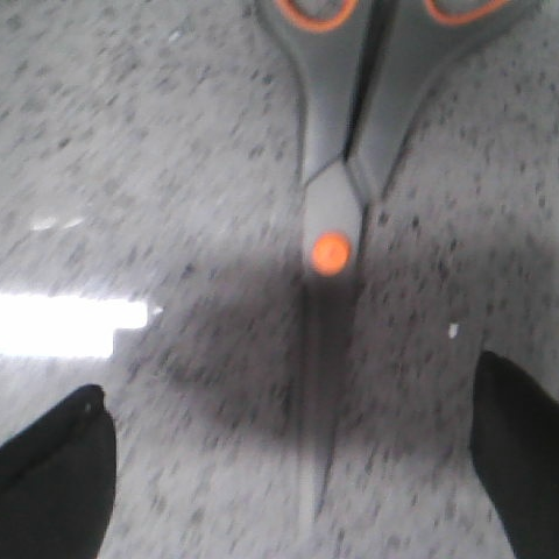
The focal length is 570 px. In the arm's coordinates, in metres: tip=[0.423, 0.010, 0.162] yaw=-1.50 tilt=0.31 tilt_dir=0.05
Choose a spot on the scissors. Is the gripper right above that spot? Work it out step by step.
Scissors: pixel (368, 61)
Spot straight below the gripper: (298, 374)
Gap right in the image ≈ 0.020 m
Gap up in the image ≈ 0.083 m
Image right, in the arm's axes = (cos(yaw), sin(yaw)) = (cos(-1.50), sin(-1.50)) = (0.071, -0.997)
Image up, in the arm's axes = (-sin(yaw), cos(yaw)) = (0.997, 0.071)
Move = gap right * image right + gap up * image up = 0.020 * (0.071, -0.997) + 0.083 * (0.997, 0.071) = (0.084, -0.014) m
Target = tip + move = (0.423, 0.010) + (0.084, -0.014) = (0.507, -0.004) m
Distance to move = sqrt(0.084^2 + (-0.014)^2) = 0.085 m
Lined up (within 0.02 m)? 0.085 >= 0.02, so no
